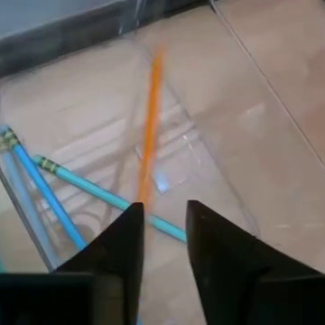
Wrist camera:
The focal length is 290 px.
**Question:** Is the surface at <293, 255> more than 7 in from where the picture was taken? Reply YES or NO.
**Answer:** YES

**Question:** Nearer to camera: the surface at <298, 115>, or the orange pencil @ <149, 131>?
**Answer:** The orange pencil @ <149, 131>

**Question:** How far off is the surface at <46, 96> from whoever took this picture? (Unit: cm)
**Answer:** 23.0 cm

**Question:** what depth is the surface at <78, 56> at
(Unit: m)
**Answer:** 0.248 m

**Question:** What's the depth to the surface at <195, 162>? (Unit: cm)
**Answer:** 25.9 cm

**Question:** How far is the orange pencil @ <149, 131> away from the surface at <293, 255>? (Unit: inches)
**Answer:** 6.5 in

